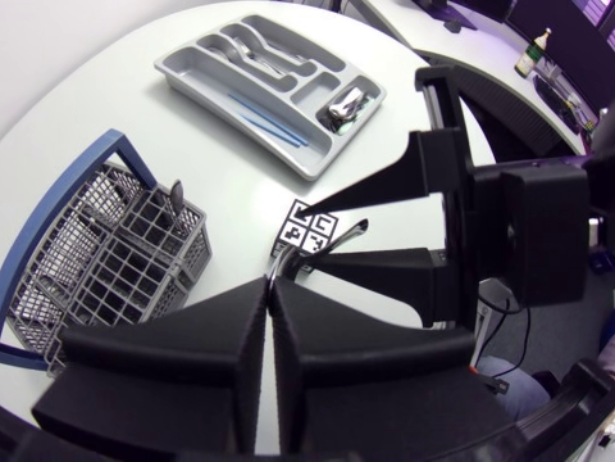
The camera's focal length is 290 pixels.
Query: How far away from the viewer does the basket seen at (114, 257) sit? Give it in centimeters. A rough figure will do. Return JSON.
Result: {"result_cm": 22}
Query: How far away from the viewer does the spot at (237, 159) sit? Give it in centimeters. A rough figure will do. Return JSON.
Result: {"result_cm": 43}
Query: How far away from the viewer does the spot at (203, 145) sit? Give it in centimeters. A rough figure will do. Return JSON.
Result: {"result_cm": 42}
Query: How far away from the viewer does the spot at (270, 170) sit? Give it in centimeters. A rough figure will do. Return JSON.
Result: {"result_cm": 43}
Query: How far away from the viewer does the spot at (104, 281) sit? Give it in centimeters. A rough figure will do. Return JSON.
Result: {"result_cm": 22}
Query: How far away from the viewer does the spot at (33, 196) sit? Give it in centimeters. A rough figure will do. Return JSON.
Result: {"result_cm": 32}
